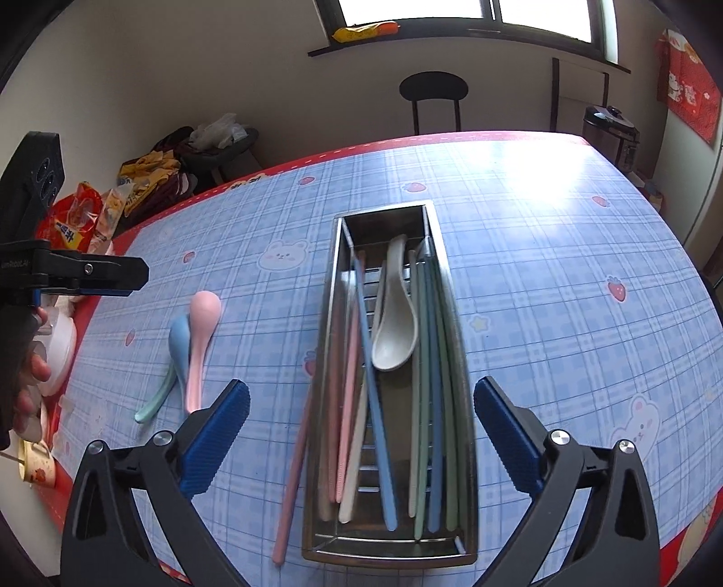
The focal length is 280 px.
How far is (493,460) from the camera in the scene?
0.148m

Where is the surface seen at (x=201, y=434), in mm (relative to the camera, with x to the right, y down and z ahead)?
(-49, 41, 68)

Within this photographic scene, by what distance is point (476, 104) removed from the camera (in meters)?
0.903

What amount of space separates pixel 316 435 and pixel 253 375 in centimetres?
10.5

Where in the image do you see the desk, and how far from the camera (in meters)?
[542, 280], 0.216 meters

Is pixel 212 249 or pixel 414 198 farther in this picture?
pixel 212 249

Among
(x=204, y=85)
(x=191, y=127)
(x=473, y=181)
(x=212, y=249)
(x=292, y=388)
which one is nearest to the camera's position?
(x=292, y=388)

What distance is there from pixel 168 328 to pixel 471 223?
38.7 centimetres

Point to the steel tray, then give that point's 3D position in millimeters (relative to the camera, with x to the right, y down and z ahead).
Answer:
(460, 388), at (58, 51, 148)

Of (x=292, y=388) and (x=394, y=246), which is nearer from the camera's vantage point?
(x=292, y=388)

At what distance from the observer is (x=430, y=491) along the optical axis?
0.145 meters

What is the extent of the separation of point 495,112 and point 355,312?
4.066 ft

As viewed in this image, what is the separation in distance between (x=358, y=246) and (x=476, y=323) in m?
0.141

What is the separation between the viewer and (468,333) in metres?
0.208

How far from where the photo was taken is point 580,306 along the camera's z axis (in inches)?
7.50

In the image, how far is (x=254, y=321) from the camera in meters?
0.267

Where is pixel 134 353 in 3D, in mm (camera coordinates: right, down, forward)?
(-314, 74, 287)

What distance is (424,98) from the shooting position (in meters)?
0.784

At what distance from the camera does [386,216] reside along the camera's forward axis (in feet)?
0.856
